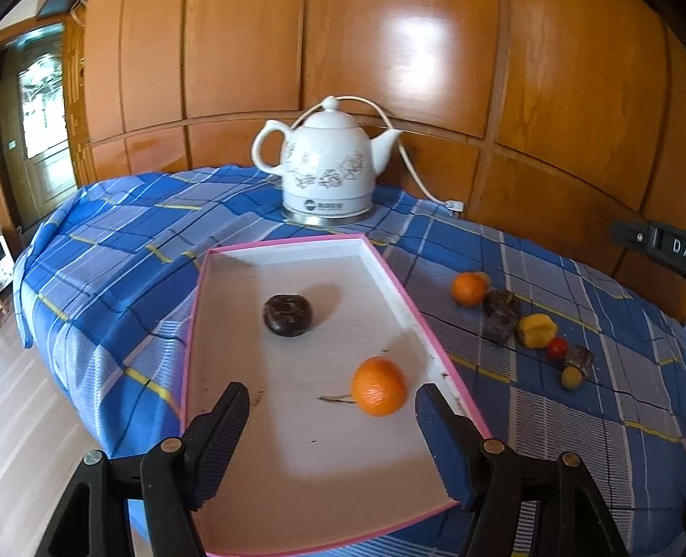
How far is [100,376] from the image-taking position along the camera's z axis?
0.175 meters

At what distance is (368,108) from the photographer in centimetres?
50.3

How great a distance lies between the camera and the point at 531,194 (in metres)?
0.463

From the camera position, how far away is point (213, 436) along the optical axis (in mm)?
71

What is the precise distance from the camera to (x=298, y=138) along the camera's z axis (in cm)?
39.2

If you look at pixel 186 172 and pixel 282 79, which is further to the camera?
pixel 186 172

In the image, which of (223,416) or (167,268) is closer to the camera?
(223,416)

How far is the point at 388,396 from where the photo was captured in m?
0.169

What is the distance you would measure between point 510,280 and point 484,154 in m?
0.266

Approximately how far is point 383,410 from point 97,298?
13.26 inches

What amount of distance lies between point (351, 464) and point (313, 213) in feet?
1.153

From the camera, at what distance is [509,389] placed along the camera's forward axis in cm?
21.6

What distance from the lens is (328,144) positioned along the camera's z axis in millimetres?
381

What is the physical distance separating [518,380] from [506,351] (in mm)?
36

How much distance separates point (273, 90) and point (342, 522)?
0.718 m

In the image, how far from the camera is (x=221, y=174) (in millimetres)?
661

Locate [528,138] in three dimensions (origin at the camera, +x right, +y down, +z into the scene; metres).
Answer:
(0.341, -0.268, 0.412)

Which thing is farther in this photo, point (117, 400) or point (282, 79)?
point (282, 79)

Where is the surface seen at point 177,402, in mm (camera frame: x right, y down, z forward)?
(-119, 87, 171)

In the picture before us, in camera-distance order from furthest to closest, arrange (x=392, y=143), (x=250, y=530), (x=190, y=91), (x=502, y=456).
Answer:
1. (x=190, y=91)
2. (x=392, y=143)
3. (x=250, y=530)
4. (x=502, y=456)

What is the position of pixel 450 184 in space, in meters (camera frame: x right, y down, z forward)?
(0.211, -0.189, 0.527)

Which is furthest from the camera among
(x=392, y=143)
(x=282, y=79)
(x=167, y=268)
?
(x=282, y=79)

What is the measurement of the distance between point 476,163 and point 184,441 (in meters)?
0.586
